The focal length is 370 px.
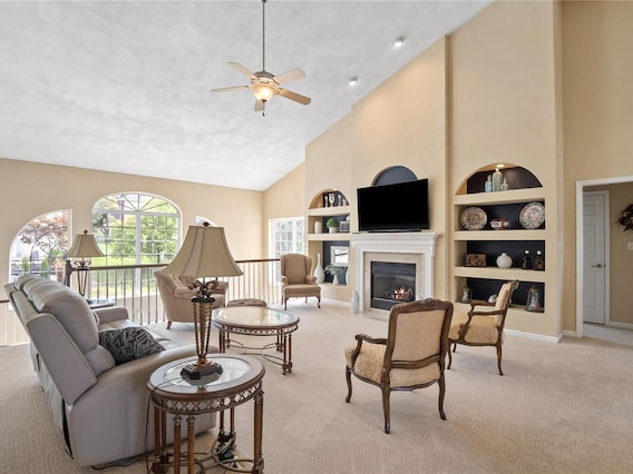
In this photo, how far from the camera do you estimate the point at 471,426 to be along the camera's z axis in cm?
253

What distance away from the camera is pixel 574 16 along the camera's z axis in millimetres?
4981

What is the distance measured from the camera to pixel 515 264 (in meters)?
5.30

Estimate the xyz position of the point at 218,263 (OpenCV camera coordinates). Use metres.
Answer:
(-0.54, 0.15, 2.05)

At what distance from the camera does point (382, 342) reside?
2.61 meters

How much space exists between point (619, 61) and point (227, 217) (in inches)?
313

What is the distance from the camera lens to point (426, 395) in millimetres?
3071

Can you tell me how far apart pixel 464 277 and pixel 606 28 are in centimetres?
387

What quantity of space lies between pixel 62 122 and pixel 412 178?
5.56 metres

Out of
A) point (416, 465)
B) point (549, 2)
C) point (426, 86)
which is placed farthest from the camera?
point (426, 86)

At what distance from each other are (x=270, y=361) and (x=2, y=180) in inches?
229

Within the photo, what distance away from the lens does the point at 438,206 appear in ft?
18.5

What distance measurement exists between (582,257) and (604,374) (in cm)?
194

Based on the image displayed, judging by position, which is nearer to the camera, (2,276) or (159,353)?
(159,353)

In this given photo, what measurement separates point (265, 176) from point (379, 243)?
396cm

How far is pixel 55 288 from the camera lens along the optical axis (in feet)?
7.67

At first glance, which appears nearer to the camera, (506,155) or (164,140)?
(506,155)

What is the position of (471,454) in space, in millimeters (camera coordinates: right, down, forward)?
(955, 1337, 2209)

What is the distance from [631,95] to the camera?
14.8 feet

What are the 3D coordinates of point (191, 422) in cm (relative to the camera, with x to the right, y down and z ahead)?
(-59, 87, 173)

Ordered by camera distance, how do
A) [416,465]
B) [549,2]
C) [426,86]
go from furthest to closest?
[426,86] > [549,2] > [416,465]

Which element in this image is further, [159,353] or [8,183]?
[8,183]

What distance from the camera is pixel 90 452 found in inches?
81.9
